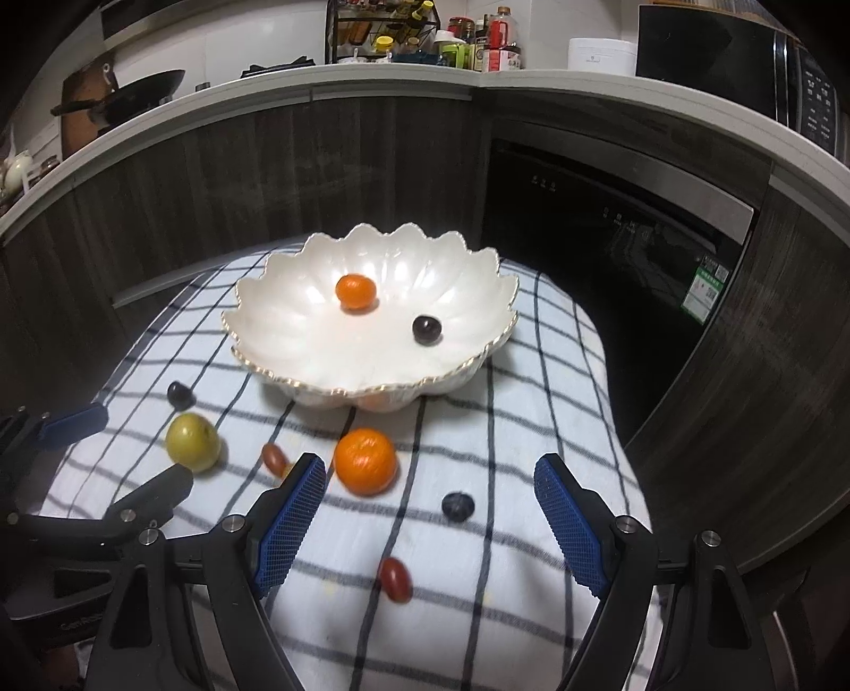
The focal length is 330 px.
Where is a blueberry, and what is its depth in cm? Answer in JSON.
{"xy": [458, 504], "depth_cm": 20.2}
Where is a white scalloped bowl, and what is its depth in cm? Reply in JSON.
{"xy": [277, 330], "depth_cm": 32.2}
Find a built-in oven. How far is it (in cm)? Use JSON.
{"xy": [610, 224], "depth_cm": 42.6}
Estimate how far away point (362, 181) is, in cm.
63.6
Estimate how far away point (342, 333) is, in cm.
33.6
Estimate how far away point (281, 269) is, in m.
0.350
